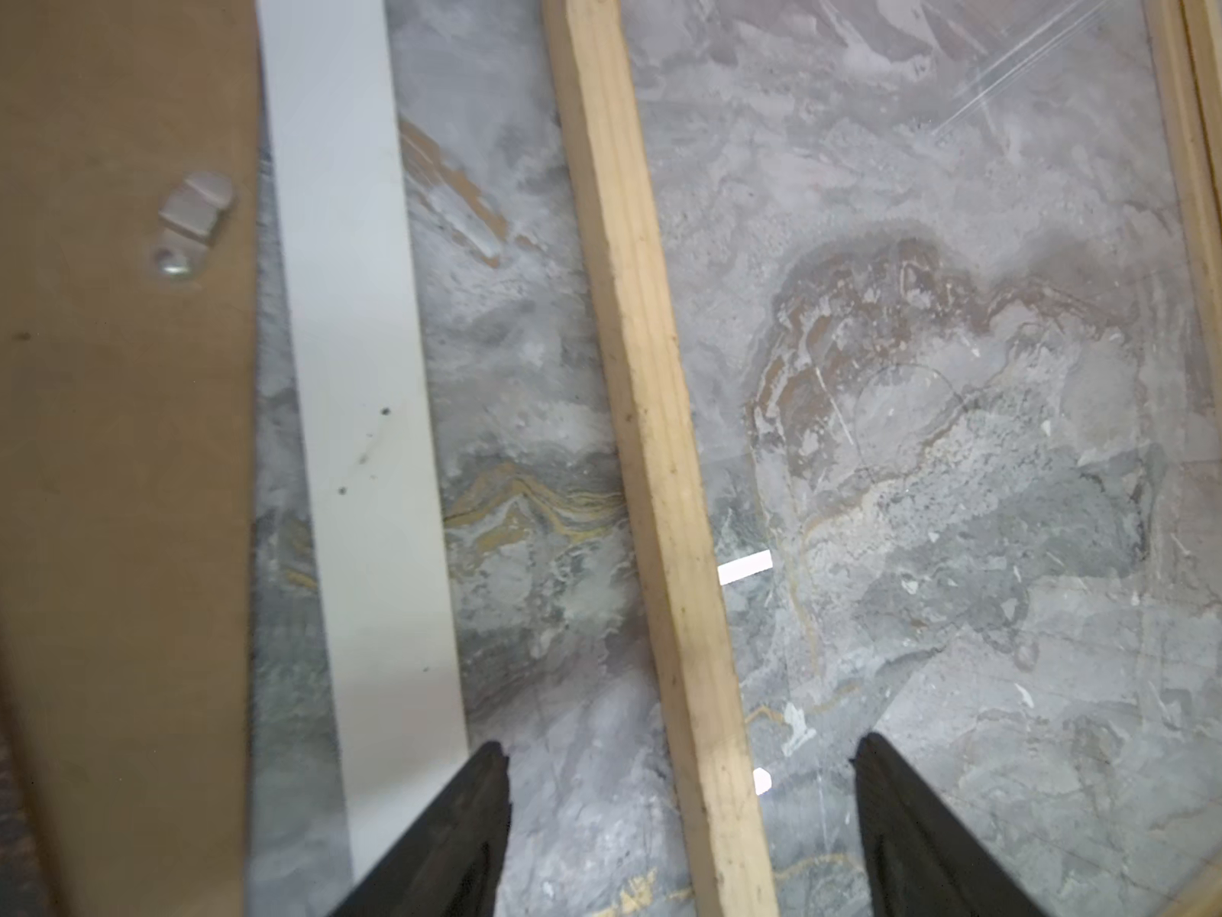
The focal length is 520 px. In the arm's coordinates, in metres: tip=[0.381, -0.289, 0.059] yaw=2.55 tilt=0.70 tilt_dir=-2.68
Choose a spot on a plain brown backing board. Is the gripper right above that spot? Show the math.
Plain brown backing board: pixel (108, 90)
Spot straight below the gripper: (613, 702)
Gap right in the image ≈ -0.106 m
Gap up in the image ≈ 0.122 m
Image right, in the arm's axes = (cos(yaw), sin(yaw)) = (cos(2.55), sin(2.55)) = (-0.830, 0.558)
Image up, in the arm's axes = (-sin(yaw), cos(yaw)) = (-0.558, -0.830)
Move = gap right × image right + gap up × image up = -0.106 × (-0.830, 0.558) + 0.122 × (-0.558, -0.830) = (0.020, -0.160) m
Target = tip + move = (0.381, -0.289) + (0.020, -0.160) = (0.401, -0.449) m
Distance to move = √(0.020² + (-0.160)²) = 0.161 m
Lined up (within 0.02 m)? 0.161 ≥ 0.02, so no
